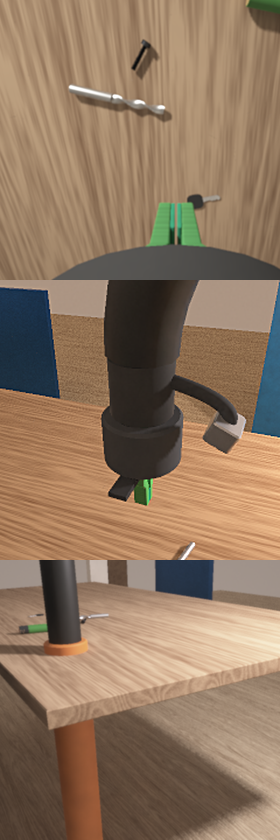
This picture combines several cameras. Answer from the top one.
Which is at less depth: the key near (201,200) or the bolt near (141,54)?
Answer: the bolt
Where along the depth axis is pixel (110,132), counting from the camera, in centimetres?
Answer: about 35cm
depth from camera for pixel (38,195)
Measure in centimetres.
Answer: about 41cm
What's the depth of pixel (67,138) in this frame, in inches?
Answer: about 14in
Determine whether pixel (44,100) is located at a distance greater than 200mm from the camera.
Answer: yes
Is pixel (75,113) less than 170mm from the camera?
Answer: no
